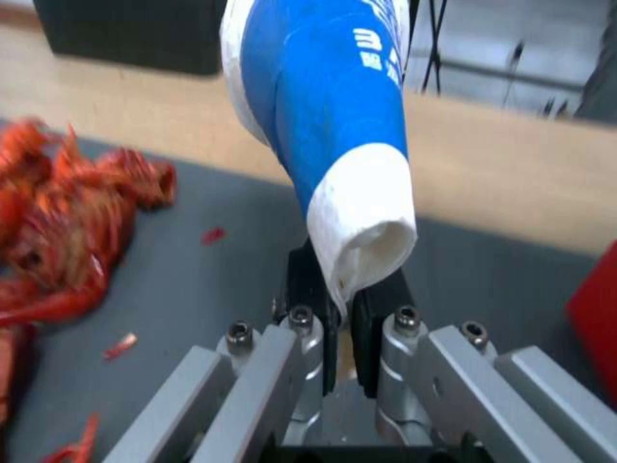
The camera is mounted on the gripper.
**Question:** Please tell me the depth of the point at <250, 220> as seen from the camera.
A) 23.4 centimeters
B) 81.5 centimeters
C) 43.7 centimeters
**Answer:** A

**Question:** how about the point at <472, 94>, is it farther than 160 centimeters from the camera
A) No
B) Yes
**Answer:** B

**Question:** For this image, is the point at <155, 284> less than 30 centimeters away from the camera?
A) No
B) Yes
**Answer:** B

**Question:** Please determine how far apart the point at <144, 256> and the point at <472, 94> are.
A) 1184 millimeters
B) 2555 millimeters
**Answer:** B

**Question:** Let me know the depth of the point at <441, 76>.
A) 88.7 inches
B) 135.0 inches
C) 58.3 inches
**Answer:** A

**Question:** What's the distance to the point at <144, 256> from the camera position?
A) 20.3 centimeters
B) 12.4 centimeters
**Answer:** A

